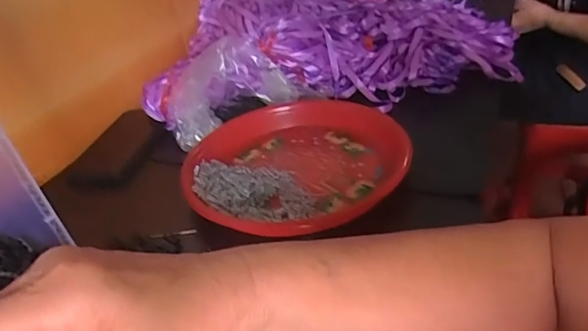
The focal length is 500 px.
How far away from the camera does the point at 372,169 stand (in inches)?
20.61

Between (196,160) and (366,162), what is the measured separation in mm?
186

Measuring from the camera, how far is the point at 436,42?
2.237ft

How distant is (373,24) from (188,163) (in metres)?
0.344

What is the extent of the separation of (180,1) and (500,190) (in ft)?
3.122

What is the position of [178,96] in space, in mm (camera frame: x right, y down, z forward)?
(-145, -87, 622)

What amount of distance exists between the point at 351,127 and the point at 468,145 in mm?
727

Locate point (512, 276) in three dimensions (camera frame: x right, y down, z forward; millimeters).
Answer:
(127, 64, 290)

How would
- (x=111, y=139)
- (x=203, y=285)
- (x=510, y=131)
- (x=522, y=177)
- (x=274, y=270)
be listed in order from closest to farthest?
(x=203, y=285), (x=274, y=270), (x=111, y=139), (x=510, y=131), (x=522, y=177)

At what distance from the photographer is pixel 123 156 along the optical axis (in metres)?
0.671

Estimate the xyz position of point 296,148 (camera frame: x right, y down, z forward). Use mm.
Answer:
(3, -20, 585)

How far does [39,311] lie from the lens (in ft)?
0.623

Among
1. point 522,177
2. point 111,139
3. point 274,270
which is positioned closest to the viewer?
point 274,270

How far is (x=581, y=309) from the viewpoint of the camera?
0.914ft

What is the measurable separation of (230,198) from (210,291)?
0.261 meters

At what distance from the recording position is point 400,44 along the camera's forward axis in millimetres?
693

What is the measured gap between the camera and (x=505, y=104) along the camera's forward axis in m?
1.080

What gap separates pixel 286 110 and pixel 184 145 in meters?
0.134

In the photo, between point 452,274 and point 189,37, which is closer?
point 452,274

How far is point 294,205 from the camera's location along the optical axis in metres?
0.481

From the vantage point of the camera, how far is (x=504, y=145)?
1199 mm

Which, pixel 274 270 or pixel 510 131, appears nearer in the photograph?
pixel 274 270
